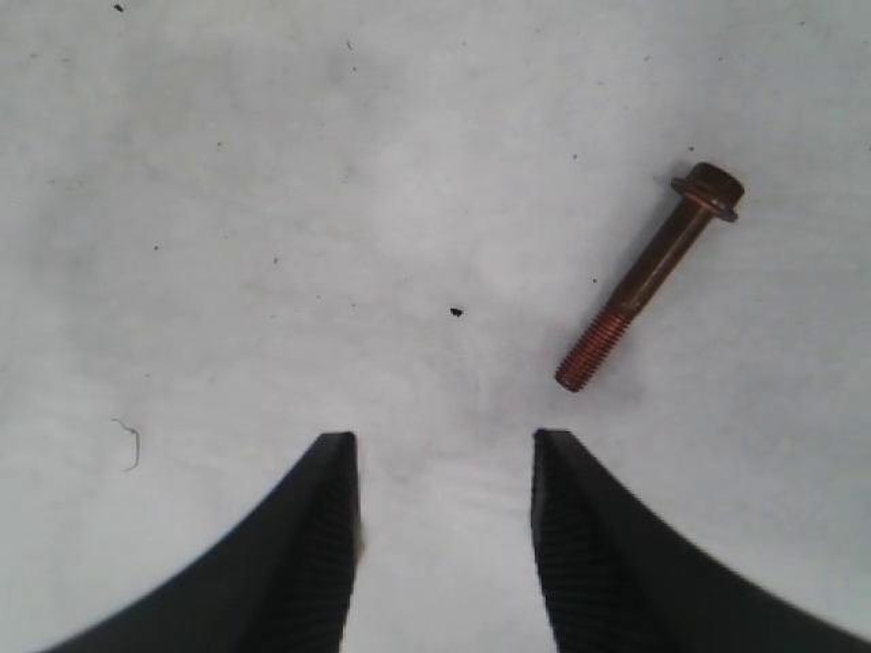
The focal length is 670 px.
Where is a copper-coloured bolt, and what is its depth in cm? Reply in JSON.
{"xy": [649, 278], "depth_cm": 19.0}
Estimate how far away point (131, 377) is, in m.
0.232
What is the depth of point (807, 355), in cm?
19.4
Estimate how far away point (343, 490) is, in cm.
10.2
